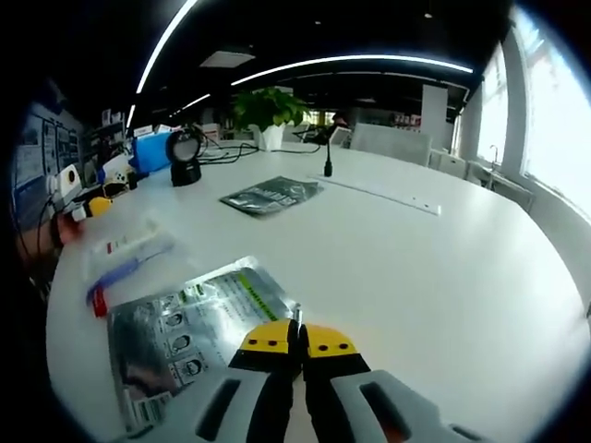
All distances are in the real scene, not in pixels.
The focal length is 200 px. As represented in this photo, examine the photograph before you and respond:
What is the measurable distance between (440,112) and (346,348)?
18.342 ft

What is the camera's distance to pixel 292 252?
0.20 metres

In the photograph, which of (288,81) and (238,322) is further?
(288,81)

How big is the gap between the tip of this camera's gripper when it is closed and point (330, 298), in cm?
2.0

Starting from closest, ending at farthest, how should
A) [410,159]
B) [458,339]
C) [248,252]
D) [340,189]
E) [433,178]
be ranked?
[458,339] < [248,252] < [340,189] < [433,178] < [410,159]

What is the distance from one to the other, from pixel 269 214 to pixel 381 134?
3.107 ft

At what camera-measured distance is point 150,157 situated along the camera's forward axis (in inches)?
20.57

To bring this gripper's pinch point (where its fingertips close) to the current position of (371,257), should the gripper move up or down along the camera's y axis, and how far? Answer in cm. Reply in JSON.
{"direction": "up", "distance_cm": 2.4}

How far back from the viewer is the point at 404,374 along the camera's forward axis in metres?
0.09

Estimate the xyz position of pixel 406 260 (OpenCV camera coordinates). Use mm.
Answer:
(105, 35, 187)

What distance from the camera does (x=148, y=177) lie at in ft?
1.68

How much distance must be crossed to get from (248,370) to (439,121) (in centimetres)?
554.5

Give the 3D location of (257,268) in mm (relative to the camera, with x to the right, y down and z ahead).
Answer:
(-46, 37, 173)

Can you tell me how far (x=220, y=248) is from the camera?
19.6cm

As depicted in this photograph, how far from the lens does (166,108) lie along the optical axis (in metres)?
4.08

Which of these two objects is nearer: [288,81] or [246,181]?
[246,181]

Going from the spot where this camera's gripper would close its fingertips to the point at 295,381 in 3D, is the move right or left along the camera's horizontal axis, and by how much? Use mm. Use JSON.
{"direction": "left", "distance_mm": 19}

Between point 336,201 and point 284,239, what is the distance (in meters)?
0.14

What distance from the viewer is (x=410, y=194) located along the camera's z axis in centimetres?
37.4

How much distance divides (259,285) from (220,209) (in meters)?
0.17

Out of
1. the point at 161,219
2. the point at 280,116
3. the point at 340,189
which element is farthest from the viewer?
the point at 280,116

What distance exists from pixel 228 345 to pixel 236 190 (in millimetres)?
299

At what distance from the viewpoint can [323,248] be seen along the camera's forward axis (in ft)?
0.67

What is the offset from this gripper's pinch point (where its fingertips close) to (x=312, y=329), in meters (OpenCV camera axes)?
(-0.009, -0.002, -0.036)

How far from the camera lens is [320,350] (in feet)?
0.24

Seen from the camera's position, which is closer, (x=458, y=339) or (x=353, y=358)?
(x=353, y=358)

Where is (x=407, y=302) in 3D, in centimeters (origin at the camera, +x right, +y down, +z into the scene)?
(8.3, 6.3, 14.0)
